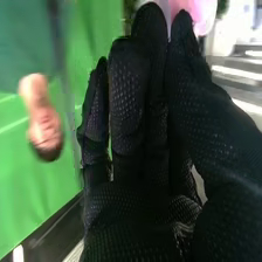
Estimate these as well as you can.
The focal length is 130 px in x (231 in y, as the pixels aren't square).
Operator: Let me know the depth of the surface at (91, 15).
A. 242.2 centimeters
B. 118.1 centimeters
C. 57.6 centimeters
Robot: B
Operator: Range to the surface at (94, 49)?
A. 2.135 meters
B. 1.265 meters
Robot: B
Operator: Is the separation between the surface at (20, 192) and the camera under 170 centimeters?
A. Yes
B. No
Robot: A
